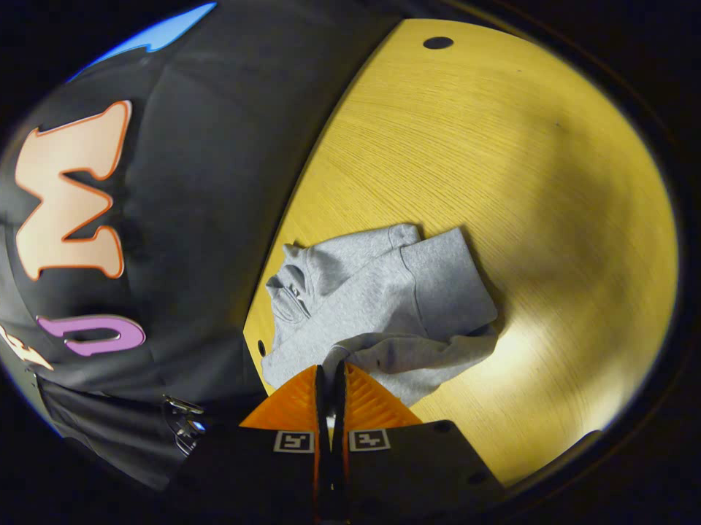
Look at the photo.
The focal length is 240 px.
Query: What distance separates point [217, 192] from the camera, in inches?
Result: 14.1 inches.
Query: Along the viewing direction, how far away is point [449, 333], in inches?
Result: 7.3 inches.
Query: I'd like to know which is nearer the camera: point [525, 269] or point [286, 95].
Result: Point [525, 269].
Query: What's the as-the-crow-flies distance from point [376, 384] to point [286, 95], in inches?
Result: 17.0 inches.
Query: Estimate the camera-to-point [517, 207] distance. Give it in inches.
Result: 6.2 inches.
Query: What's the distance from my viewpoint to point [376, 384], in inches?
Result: 4.2 inches.
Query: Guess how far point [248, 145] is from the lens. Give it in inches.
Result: 12.6 inches.
